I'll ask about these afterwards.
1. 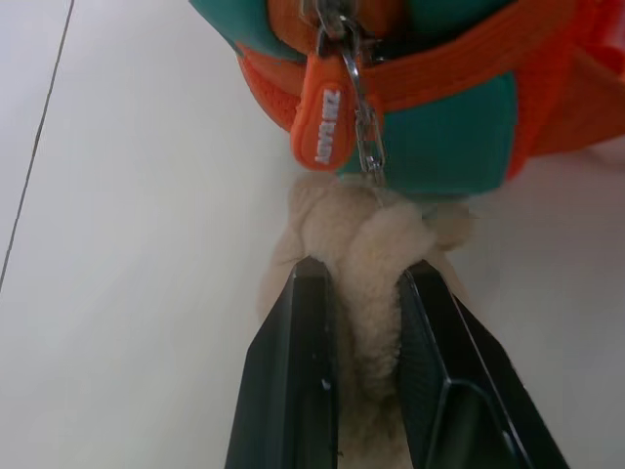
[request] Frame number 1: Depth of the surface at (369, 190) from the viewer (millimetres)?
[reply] It's roughly 94 mm from the lens.
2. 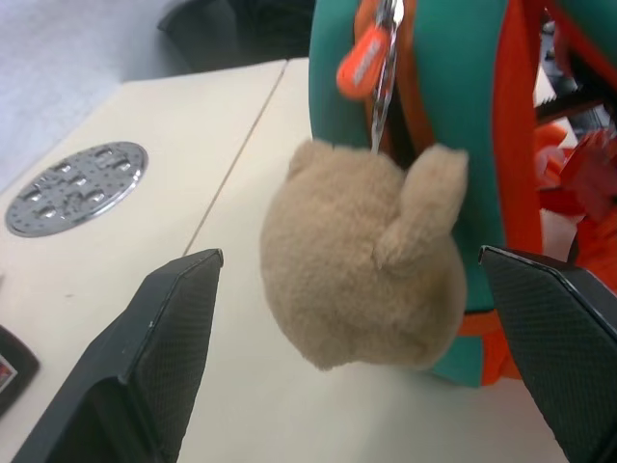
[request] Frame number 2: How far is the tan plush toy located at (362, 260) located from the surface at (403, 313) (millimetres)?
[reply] Straight line: 18 mm.
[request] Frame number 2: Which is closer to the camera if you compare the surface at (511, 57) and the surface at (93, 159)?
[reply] The closer one is the surface at (511, 57).
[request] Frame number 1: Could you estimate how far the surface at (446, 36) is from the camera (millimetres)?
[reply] The depth is 70 mm.
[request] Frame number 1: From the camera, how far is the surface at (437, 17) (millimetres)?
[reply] It's roughly 67 mm from the lens.
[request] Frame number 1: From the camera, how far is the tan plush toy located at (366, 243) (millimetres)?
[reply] The depth is 80 mm.
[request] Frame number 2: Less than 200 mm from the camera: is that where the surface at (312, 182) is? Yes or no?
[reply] Yes.
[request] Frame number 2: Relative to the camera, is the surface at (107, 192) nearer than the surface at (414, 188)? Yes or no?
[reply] No.
